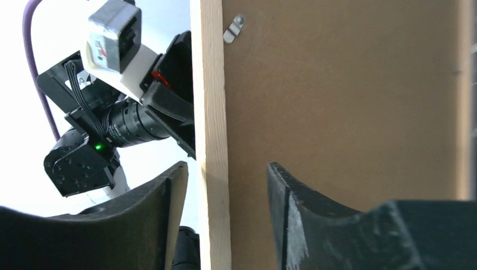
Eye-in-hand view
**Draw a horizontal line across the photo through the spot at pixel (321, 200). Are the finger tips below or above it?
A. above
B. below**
A

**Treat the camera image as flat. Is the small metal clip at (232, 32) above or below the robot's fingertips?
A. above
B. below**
A

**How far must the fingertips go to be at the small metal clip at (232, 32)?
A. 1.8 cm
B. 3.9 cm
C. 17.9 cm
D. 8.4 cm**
D

